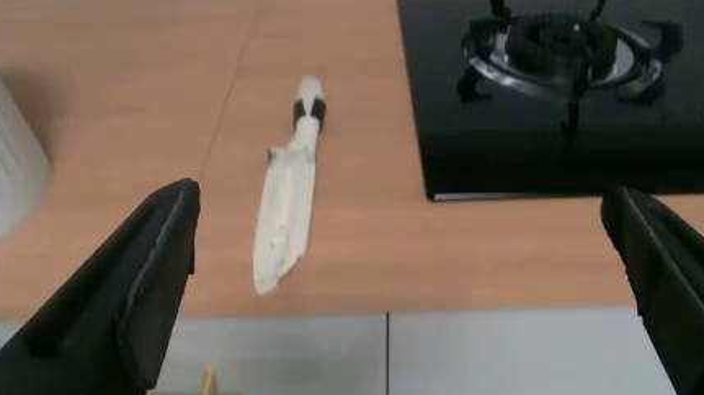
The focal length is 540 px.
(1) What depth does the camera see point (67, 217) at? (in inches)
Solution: 17.4 inches
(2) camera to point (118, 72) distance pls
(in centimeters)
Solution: 62.1 centimeters
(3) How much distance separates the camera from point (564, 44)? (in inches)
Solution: 23.7 inches
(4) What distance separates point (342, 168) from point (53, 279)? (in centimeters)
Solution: 24.3 centimeters
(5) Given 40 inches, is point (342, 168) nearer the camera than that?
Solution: yes
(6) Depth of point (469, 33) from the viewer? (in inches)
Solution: 26.0 inches
